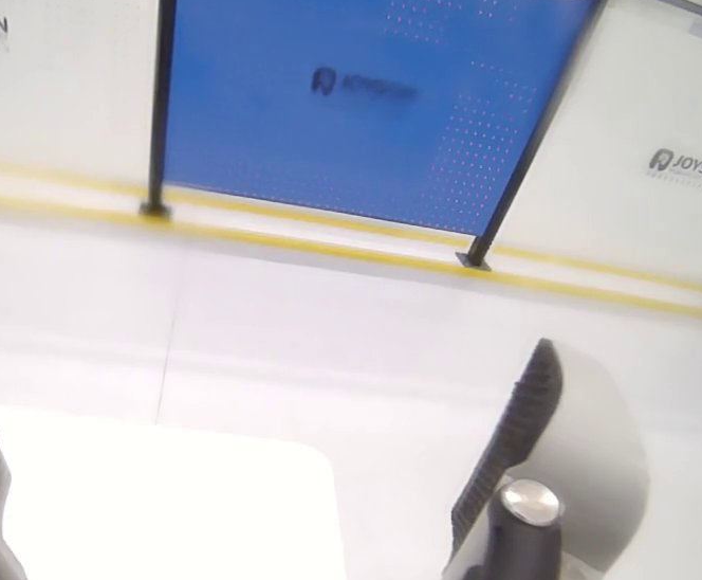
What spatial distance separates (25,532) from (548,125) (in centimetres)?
234.2

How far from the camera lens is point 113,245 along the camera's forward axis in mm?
1796

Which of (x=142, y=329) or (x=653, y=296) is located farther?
(x=653, y=296)

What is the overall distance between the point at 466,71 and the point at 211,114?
0.968m

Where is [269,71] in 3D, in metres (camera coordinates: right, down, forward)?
(-0.308, -0.797, 1.954)

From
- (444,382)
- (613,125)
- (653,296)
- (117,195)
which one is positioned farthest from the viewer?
(653,296)

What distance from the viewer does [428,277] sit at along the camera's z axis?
221.1cm

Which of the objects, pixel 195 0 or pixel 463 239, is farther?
pixel 463 239

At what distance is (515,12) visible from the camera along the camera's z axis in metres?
2.023

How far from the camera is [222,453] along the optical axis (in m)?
0.451

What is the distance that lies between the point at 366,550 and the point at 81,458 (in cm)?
87.6

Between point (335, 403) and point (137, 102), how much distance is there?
53.93 inches

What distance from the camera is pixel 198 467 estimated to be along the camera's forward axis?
1.410ft

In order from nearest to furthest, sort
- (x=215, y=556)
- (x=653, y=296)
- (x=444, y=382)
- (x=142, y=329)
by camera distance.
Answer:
1. (x=215, y=556)
2. (x=142, y=329)
3. (x=444, y=382)
4. (x=653, y=296)

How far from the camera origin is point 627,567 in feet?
4.243

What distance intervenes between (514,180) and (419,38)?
0.725 m

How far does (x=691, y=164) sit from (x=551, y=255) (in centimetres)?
65.8

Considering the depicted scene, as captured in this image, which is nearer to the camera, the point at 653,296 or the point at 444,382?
the point at 444,382

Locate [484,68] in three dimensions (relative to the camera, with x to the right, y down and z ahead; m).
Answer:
(0.481, -0.812, 2.105)

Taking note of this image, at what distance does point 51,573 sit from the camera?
1.022 feet

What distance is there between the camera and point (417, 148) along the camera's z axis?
87.21 inches

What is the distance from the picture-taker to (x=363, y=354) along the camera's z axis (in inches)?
66.30

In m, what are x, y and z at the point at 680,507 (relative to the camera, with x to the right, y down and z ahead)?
(0.942, 0.622, 1.525)
